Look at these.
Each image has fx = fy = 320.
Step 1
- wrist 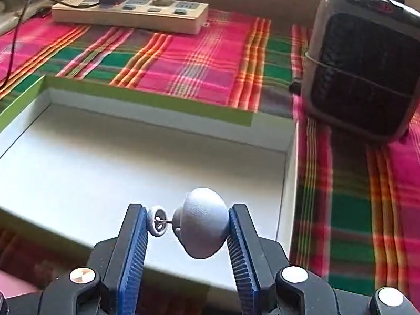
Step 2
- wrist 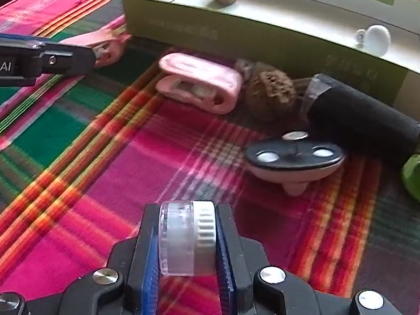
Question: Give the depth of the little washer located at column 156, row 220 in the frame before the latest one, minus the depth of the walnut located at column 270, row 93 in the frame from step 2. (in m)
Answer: -0.040 m

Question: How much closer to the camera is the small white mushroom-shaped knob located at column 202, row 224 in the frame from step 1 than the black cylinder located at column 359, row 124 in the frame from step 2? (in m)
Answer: 0.044 m

